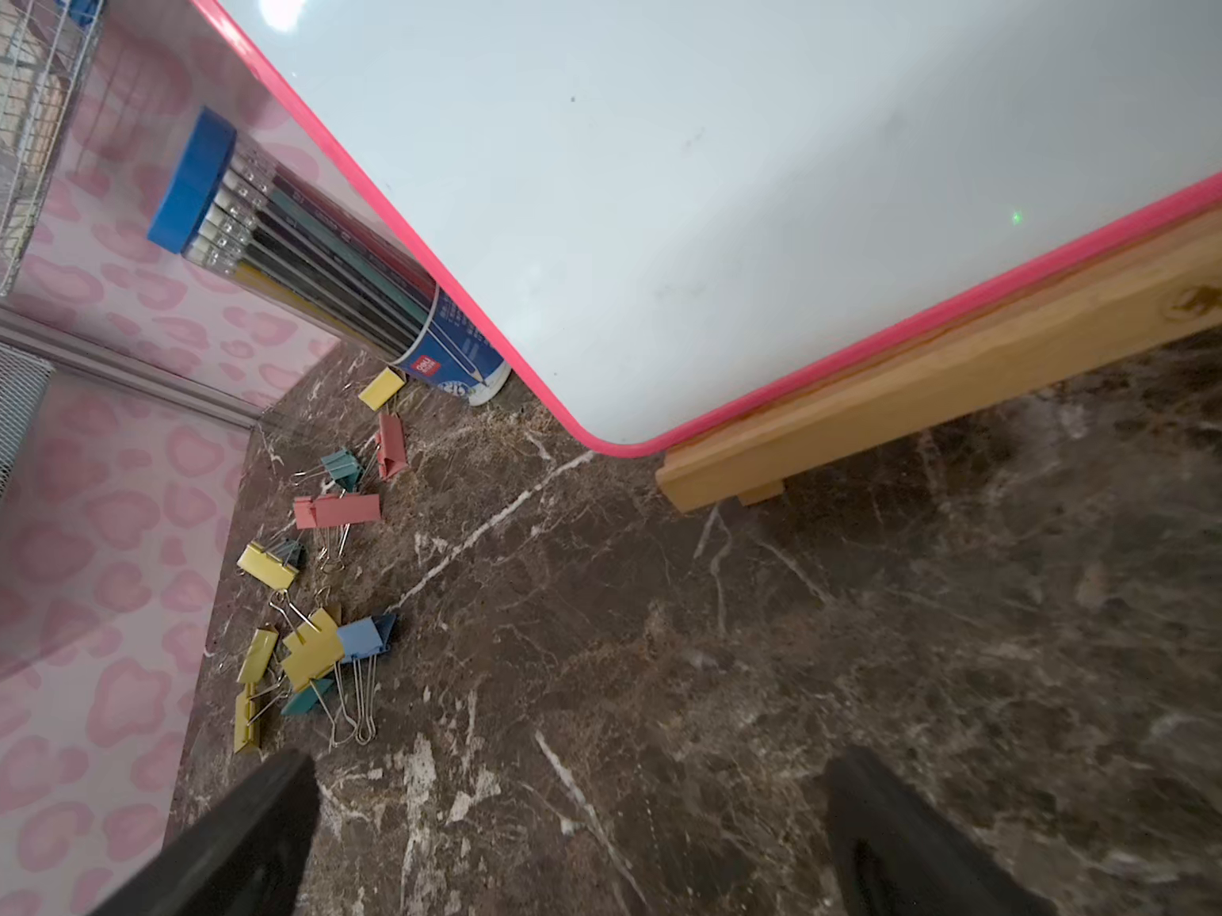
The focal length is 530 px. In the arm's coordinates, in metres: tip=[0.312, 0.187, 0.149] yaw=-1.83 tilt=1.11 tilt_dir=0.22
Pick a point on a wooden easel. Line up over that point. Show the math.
Wooden easel: at (1187, 282)
Where the gripper would land: (832, 772)
Offset right in the image ≈ 0.114 m
Offset up in the image ≈ 0.092 m
Image right, in the arm's axes = (cos(yaw), sin(yaw)) = (cos(-1.83), sin(-1.83)) = (-0.256, -0.967)
Image up, in the arm's axes = (-sin(yaw), cos(yaw)) = (0.967, -0.256)
Move = offset right × image right + offset up × image up = 0.114 × (-0.256, -0.967) + 0.092 × (0.967, -0.256) = (0.060, -0.134) m
Goal = tip + move = (0.312, 0.187) + (0.060, -0.134) = (0.372, 0.053) m
Length of the move = √(0.060² + (-0.134)²) = 0.147 m
Lined up before moving (within 0.02 m)? 0.147 ≥ 0.02, so no
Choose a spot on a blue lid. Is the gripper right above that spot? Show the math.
Blue lid: at (210, 146)
Where the gripper would land: (832, 772)
Offset right in the image ≈ -0.152 m
Offset up in the image ≈ 0.239 m
Image right, in the arm's axes = (cos(yaw), sin(yaw)) = (cos(-1.83), sin(-1.83)) = (-0.256, -0.967)
Image up, in the arm's axes = (-sin(yaw), cos(yaw)) = (0.967, -0.256)
Move = offset right × image right + offset up × image up = -0.152 × (-0.256, -0.967) + 0.239 × (0.967, -0.256) = (0.270, 0.086) m
Goal = tip + move = (0.312, 0.187) + (0.270, 0.086) = (0.582, 0.273) m
Length of the move = √(0.270² + 0.086²) = 0.283 m
Lined up (within 0.02 m)? 0.283 ≥ 0.02, so no
